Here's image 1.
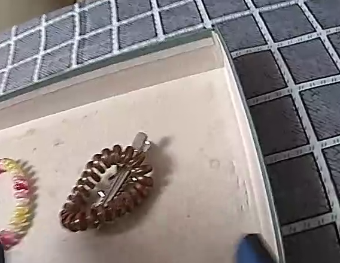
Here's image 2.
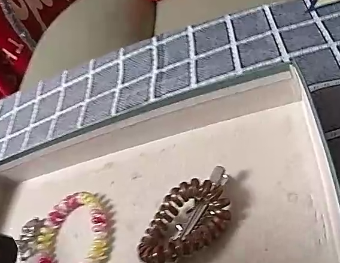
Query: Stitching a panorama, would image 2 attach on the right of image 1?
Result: no
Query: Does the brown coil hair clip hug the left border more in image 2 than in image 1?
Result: no
